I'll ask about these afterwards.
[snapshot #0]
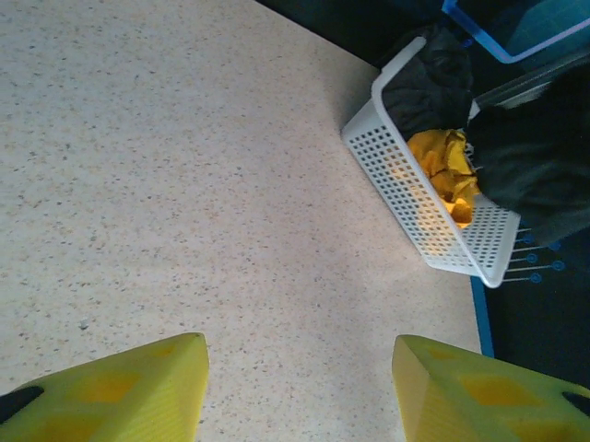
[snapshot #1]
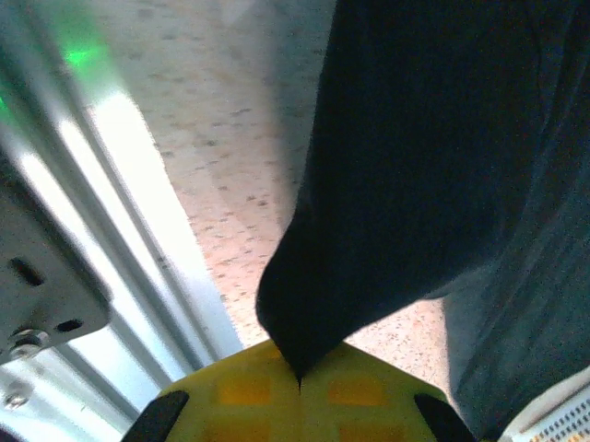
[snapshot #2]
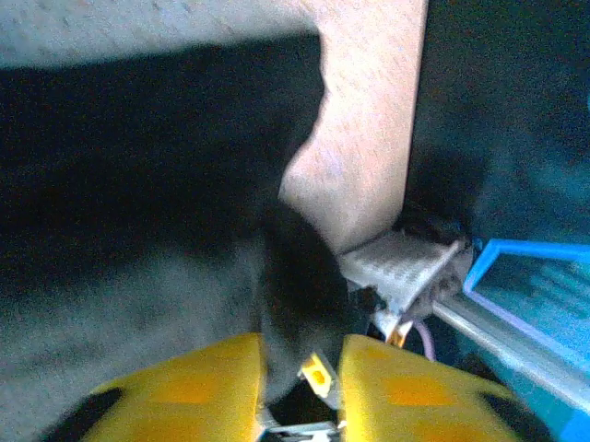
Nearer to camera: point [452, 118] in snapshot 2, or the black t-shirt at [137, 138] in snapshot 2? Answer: black t-shirt at [137, 138] in snapshot 2
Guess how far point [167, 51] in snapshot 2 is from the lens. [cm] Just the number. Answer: 15
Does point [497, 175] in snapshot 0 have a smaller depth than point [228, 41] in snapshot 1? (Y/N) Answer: N
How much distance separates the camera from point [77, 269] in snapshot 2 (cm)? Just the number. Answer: 14
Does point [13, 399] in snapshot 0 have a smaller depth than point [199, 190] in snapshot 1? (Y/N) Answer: Y
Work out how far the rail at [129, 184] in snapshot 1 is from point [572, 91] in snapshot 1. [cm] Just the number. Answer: 23
